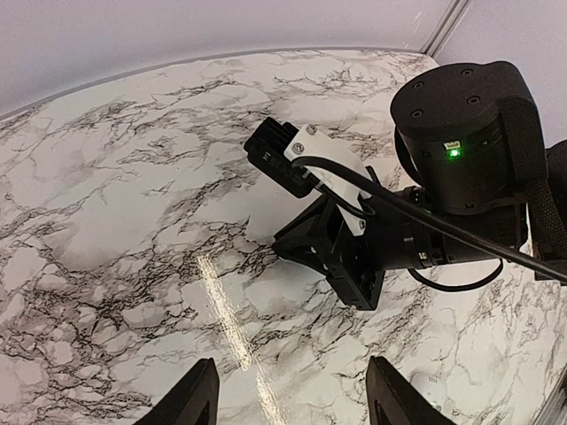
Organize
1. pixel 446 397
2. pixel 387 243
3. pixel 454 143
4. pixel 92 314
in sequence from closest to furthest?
pixel 454 143 → pixel 387 243 → pixel 92 314 → pixel 446 397

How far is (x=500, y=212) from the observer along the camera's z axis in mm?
138

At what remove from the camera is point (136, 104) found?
0.336 metres

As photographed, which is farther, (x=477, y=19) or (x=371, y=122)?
(x=477, y=19)

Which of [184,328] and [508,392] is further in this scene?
[508,392]

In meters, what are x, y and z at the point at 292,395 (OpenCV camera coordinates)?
(0.003, 0.154, 0.231)

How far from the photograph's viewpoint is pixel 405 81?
0.513m

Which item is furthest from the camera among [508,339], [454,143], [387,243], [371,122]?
[371,122]

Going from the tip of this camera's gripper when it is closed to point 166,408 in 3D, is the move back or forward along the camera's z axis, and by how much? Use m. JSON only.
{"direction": "back", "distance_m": 0.032}

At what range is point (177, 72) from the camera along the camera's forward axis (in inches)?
14.97

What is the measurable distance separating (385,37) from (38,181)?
2.268 feet

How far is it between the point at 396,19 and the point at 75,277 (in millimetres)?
714

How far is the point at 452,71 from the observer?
0.125 metres

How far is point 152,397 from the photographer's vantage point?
0.202 metres

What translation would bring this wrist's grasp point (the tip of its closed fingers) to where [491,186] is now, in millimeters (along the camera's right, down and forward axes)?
(95, -68, 26)

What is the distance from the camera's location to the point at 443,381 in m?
0.263

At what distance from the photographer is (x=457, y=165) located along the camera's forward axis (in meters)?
0.115

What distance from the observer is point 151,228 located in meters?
0.270

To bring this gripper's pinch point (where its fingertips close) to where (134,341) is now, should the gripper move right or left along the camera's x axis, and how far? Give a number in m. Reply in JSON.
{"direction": "left", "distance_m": 0.135}

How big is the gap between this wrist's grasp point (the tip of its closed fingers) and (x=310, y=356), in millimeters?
174

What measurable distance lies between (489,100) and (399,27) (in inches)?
23.92

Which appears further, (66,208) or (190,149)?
(190,149)

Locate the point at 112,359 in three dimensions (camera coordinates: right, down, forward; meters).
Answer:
(-0.153, 0.121, 0.207)

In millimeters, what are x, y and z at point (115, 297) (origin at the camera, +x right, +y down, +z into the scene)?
(-156, 71, 232)

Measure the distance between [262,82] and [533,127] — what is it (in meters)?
0.378

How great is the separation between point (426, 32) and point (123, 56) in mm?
669

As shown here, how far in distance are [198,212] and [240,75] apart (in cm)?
23.3
